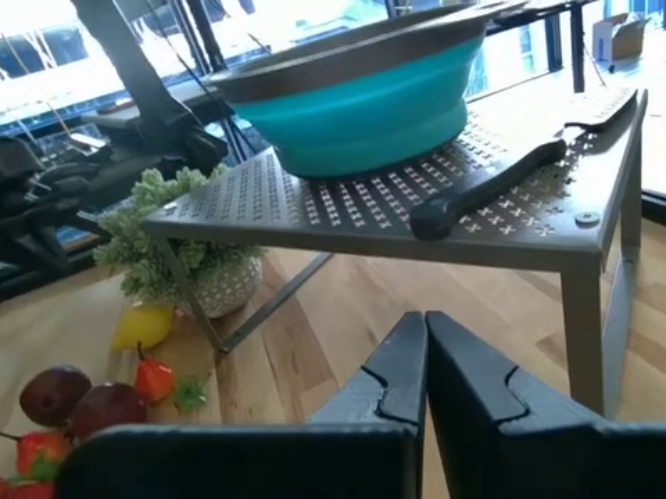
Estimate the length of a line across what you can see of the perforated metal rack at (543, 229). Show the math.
Real size ≈ 36.1 cm
Opposite edges: (197, 191), (637, 254)
Apparent size = √((637 − 197)² + (254 − 191)²) = 444 px
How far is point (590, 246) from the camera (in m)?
0.169
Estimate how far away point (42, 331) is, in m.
0.519
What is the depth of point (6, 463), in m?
0.342
